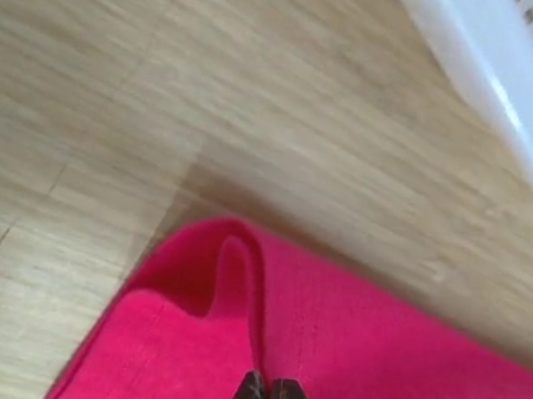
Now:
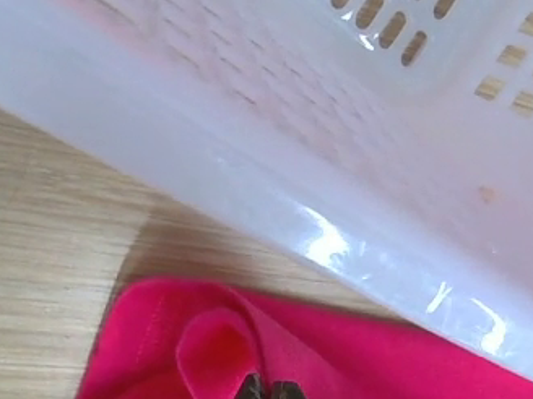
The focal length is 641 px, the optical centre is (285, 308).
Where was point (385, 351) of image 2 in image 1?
[396, 332]
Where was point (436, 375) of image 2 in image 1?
[432, 369]
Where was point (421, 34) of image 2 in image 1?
hidden
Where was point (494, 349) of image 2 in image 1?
out of view
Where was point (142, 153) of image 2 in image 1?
out of view
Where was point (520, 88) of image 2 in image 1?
out of view
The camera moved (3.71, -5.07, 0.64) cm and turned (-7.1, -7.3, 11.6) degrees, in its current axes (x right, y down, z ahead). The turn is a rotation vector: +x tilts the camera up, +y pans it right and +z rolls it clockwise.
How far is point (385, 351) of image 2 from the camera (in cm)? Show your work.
Match in image 1: (396, 332)
Lens distortion: small
Corrected for the turn = (396, 332) rotated by (7.1, 7.3, -11.6) degrees = (477, 220)
Parallax in y = 220 - 351 = -131 px
Pixels from centre = 220 - 308 = -88 px
Depth = (focal length * move down - pixels from centre * move ahead) / parallax = (641 * (-5.07) - (-88) * 0.64) / (-131) = (-3249.87 - (-56.32)) / (-131) = -3193.55 / (-131) = 24.4 cm
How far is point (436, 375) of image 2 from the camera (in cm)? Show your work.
Match in image 1: (432, 369)
Lens distortion: small
Corrected for the turn = (432, 369) rotated by (7.1, 7.3, -11.6) degrees = (522, 250)
Parallax in y = 250 - 375 = -125 px
Pixels from centre = 250 - 308 = -58 px
Depth = (focal length * move down - pixels from centre * move ahead) / parallax = (641 * (-5.07) - (-58) * 0.64) / (-125) = (-3249.87 - (-37.12)) / (-125) = -3212.75 / (-125) = 25.7 cm
